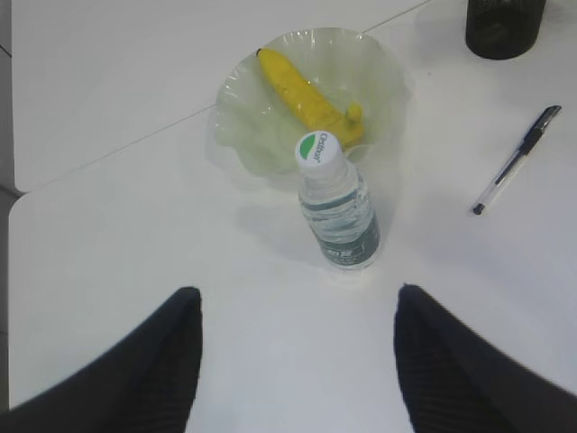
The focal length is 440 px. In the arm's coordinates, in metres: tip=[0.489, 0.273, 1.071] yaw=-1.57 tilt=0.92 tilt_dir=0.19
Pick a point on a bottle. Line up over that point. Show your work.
Bottle: pixel (334, 191)
Spot straight below the gripper: (379, 417)
Gap right in the picture ≈ -0.010 m
Gap up in the picture ≈ 0.138 m
Picture right, in the arm's axes = (cos(yaw), sin(yaw)) = (cos(-1.57), sin(-1.57)) = (0.001, -1.000)
Picture up, in the arm's axes = (-sin(yaw), cos(yaw)) = (1.000, 0.001)
Move = gap right * picture right + gap up * picture up = -0.010 * (0.001, -1.000) + 0.138 * (1.000, 0.001) = (0.138, 0.010) m
New position = tip + move = (0.489, 0.273) + (0.138, 0.010) = (0.627, 0.283) m
Distance to move = sqrt(0.138^2 + 0.010^2) = 0.138 m
Lined up already (within 0.02 m)? 0.138 >= 0.02, so no
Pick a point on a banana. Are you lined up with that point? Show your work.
Banana: pixel (301, 96)
Spot straight below the gripper: (379, 417)
Gap right in the picture ≈ -0.056 m
Gap up in the picture ≈ 0.332 m
Picture right, in the arm's axes = (cos(yaw), sin(yaw)) = (cos(-1.57), sin(-1.57)) = (0.001, -1.000)
Picture up, in the arm's axes = (-sin(yaw), cos(yaw)) = (1.000, 0.001)
Move = gap right * picture right + gap up * picture up = -0.056 * (0.001, -1.000) + 0.332 * (1.000, 0.001) = (0.332, 0.056) m
New position = tip + move = (0.489, 0.273) + (0.332, 0.056) = (0.821, 0.329) m
Distance to move = sqrt(0.332^2 + 0.056^2) = 0.337 m
Lined up (within 0.02 m)? 0.337 >= 0.02, so no
